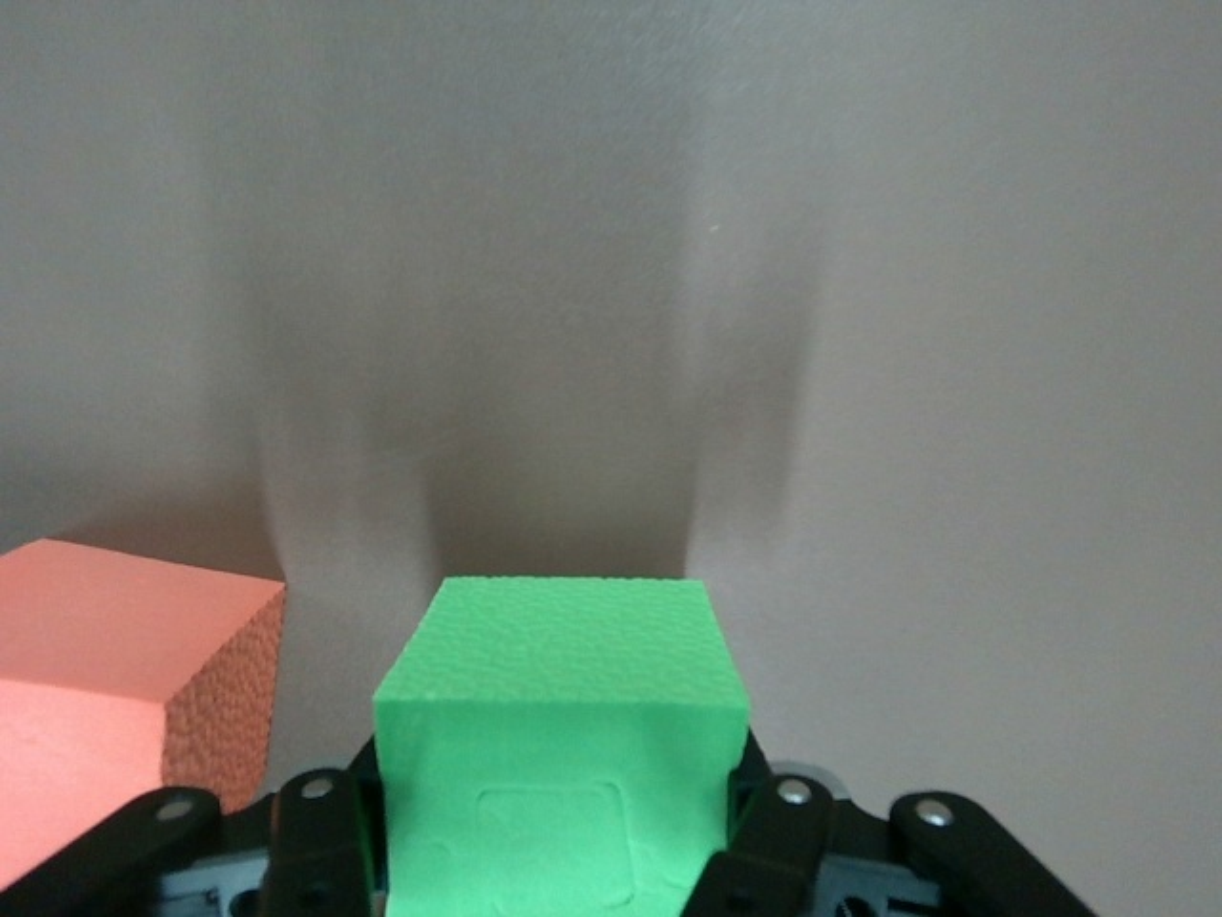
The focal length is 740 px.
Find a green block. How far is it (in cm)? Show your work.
Position in the image: (562, 717)
Endpoints: (377, 746), (741, 746)
Apparent size = 741 − 377 = 364 px
Actual size ≈ 5.8 cm
Distance from the camera = focal length × actual size ÷ apparent size = 740 × 5.8 ÷ 364 = 11.8 cm
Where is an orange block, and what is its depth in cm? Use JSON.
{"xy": [138, 660], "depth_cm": 14.8}
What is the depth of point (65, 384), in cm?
17.9
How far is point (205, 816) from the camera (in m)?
0.106
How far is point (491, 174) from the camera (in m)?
0.173
